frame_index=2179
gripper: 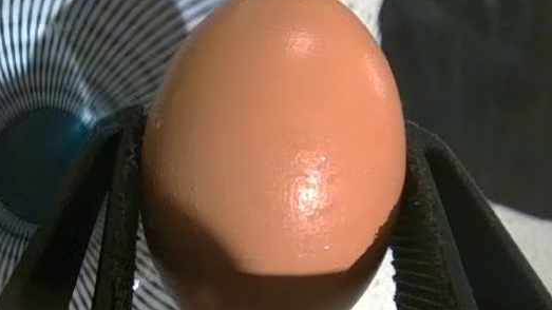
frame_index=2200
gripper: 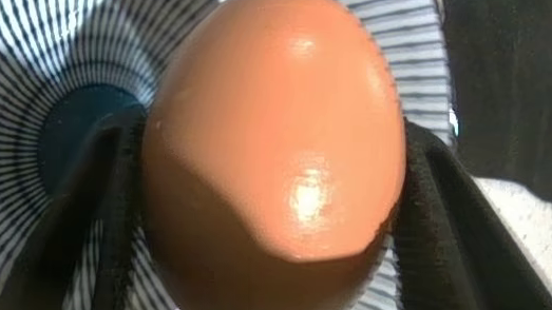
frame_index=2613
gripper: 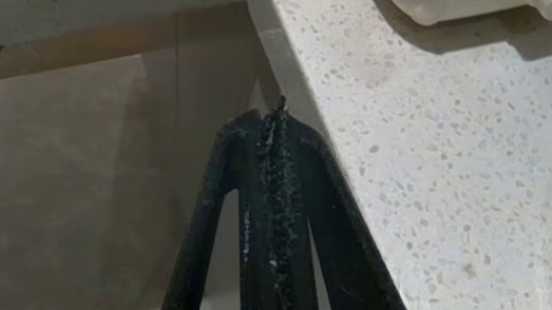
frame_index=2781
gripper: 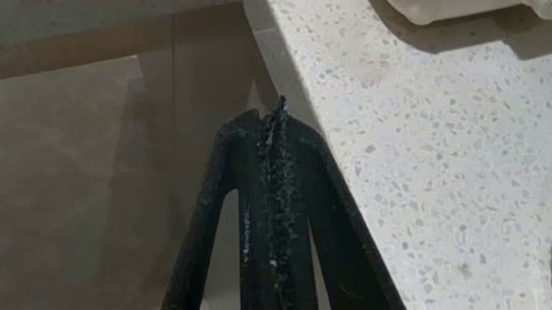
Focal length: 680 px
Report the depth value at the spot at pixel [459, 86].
341 mm.
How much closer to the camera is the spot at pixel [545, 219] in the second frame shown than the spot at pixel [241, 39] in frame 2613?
108 mm.
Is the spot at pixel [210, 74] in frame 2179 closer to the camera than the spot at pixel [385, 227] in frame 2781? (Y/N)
Y.
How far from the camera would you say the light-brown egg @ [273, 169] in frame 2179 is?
100 mm.
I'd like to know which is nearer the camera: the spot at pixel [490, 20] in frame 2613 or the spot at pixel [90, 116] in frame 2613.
The spot at pixel [490, 20] in frame 2613.
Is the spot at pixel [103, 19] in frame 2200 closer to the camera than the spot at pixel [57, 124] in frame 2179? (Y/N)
Y.
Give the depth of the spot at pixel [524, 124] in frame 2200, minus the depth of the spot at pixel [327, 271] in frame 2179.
209 mm.
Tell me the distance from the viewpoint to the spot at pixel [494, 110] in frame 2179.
356 mm.
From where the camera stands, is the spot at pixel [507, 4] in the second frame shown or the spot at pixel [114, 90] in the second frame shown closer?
The spot at pixel [114, 90] in the second frame shown.
